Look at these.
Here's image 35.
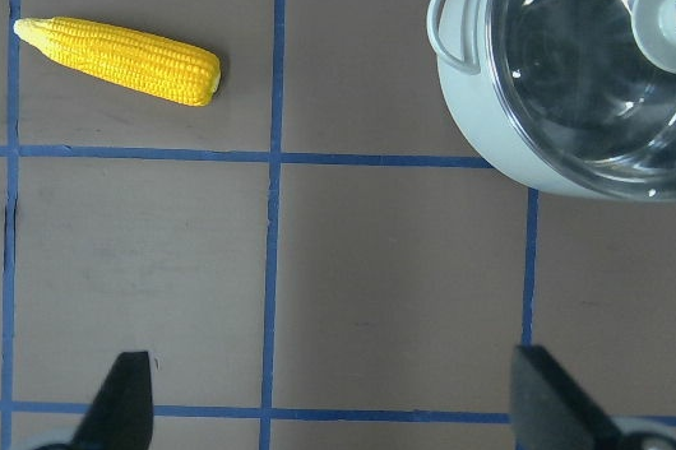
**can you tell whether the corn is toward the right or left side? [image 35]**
left

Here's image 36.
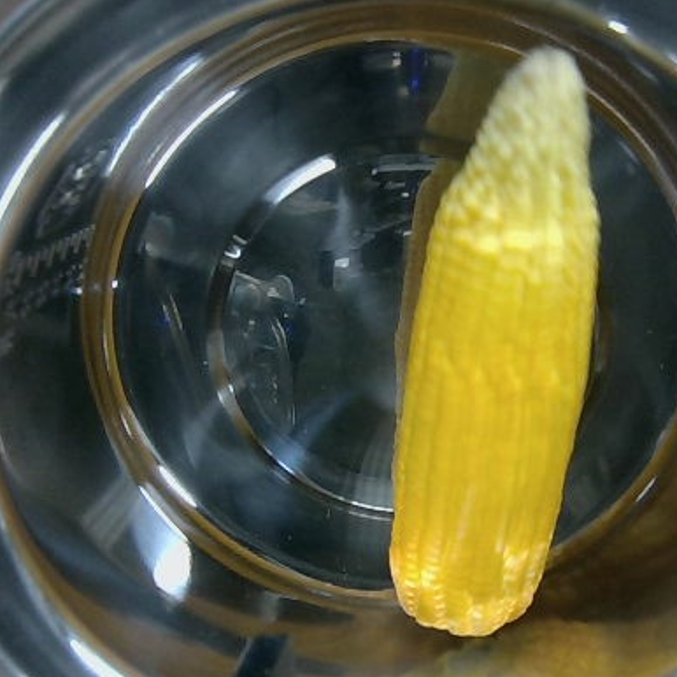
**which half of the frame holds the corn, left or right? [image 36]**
right

